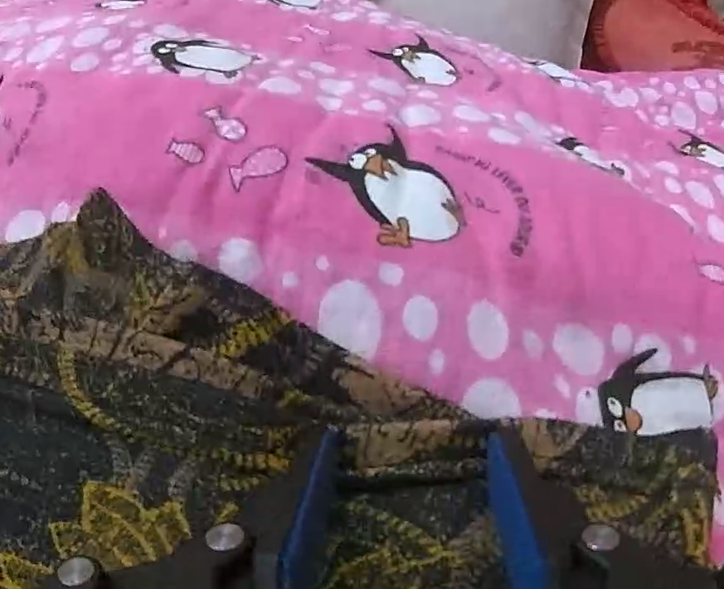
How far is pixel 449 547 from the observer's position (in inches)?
3.83

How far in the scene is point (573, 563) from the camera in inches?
2.72

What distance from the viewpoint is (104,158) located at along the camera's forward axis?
155mm

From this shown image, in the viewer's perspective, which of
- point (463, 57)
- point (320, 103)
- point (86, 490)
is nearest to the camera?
point (86, 490)

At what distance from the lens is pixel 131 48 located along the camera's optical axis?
0.664 feet

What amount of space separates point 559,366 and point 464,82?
0.585 feet

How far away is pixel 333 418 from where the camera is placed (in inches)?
4.48

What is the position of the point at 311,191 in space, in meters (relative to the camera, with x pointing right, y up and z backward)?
(-0.015, 0.031, -0.150)

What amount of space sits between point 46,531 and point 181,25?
0.247 m

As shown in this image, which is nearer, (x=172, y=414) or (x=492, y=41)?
(x=172, y=414)

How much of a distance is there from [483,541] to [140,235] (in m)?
0.119

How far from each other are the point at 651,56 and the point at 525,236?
605 mm

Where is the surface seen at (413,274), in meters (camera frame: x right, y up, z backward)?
(0.014, 0.005, -0.137)

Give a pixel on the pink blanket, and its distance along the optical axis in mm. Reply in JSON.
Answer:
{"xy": [510, 174], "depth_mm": 170}

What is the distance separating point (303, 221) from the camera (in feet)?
0.470

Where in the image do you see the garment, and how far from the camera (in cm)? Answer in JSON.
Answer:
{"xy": [12, 448], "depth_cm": 9.8}

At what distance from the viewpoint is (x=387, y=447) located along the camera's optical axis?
0.358 feet

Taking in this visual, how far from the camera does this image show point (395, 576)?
94 millimetres

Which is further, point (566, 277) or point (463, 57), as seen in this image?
point (463, 57)
